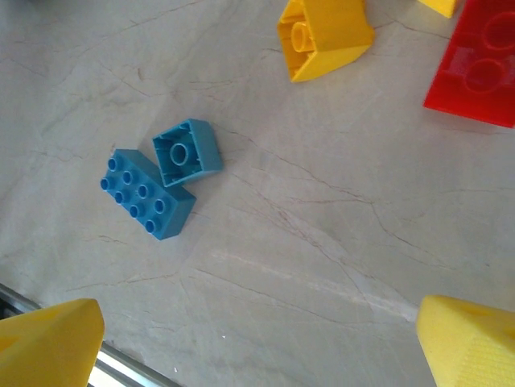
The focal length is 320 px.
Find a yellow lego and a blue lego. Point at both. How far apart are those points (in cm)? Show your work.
Yellow lego: pixel (324, 34), depth ≈ 13.5 cm
Blue lego: pixel (162, 209), depth ≈ 19.7 cm
Gap across the image ≈ 11.7 cm
Depth gap = 19.7 - 13.5 = 6.2 cm
Straight-line distance = sqrt(gap across the image^2 + depth gap^2) = sqrt(11.7^2 + 6.2^2) = 13.2 cm
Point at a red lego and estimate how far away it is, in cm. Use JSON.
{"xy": [472, 86], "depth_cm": 11.9}
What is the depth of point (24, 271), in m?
0.318
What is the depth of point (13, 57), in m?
0.292
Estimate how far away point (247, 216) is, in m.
0.193
